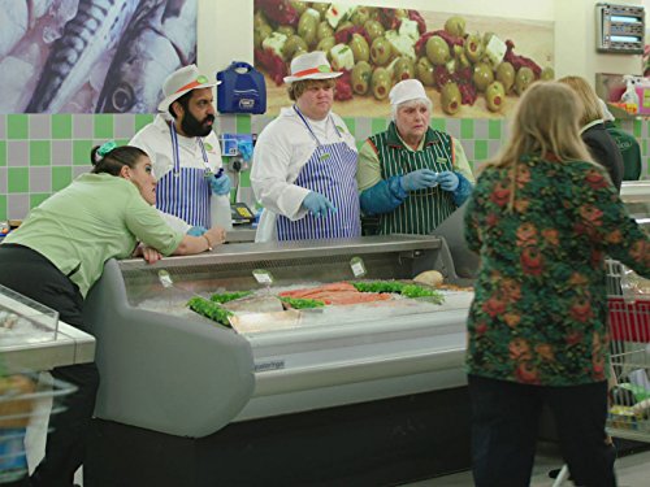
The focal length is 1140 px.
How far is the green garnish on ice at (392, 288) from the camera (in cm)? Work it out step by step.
Endpoints: (353, 282), (442, 295)
Physical size ≈ 37.0 cm
Size in the image = √((442 - 353)² + (295 - 282)²) = 90 px
Distance from the camera = focal length × physical size / size in the image = 1140 × 37.0 / 90 = 468.7 cm
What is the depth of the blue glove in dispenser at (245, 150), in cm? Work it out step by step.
Endpoints: (245, 139), (245, 161)
Physical size ≈ 13.7 cm
Size in the image = 161 - 139 = 22 px
Distance from the camera = focal length × physical size / size in the image = 1140 × 13.7 / 22 = 709.9 cm
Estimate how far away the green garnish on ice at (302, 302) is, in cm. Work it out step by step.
Endpoints: (281, 302), (324, 305)
Physical size ≈ 16.4 cm
Size in the image = √((324 - 281)² + (305 - 302)²) = 43 px
Distance from the camera = focal length × physical size / size in the image = 1140 × 16.4 / 43 = 434.8 cm
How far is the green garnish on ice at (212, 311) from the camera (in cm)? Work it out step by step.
Endpoints: (187, 304), (231, 325)
Physical size ≈ 17.3 cm
Size in the image = √((231 - 187)² + (325 - 304)²) = 49 px
Distance from the camera = focal length × physical size / size in the image = 1140 × 17.3 / 49 = 402.5 cm
